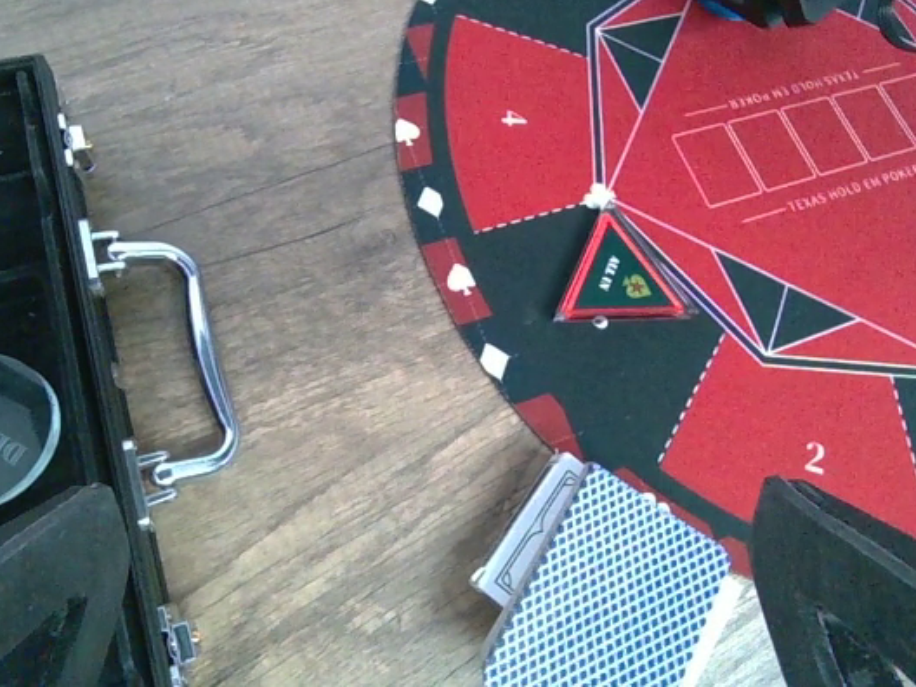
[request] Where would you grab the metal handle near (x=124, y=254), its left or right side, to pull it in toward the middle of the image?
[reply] right
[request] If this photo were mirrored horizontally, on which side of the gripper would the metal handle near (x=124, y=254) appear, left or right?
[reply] right
